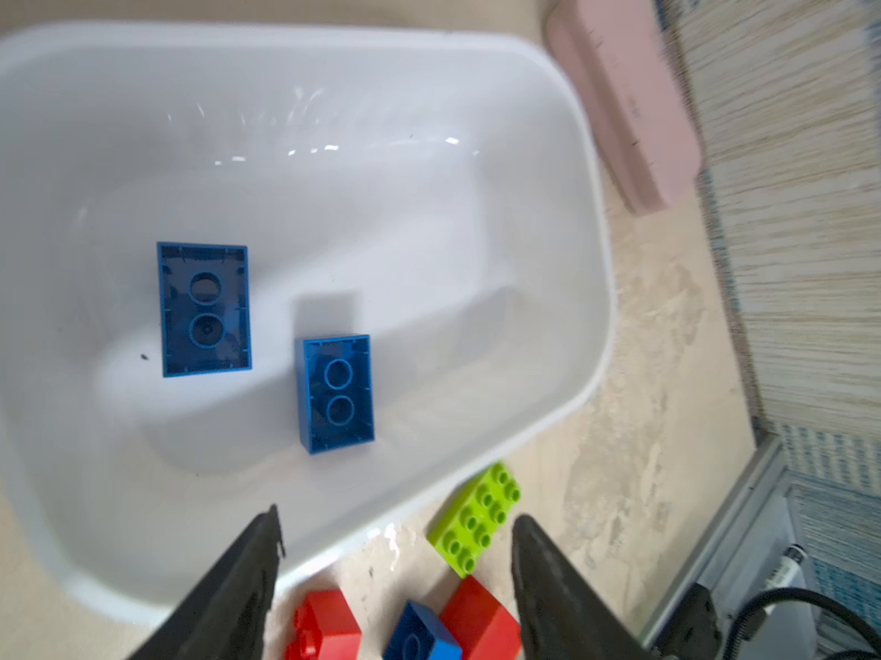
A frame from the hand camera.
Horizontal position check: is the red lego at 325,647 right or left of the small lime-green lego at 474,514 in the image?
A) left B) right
A) left
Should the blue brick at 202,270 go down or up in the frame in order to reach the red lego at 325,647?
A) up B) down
B) down
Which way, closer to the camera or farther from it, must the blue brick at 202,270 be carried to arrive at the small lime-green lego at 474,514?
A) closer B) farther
B) farther
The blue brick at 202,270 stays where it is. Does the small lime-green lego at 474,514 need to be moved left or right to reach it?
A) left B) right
A) left
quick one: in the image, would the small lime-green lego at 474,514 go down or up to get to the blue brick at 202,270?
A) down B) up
B) up
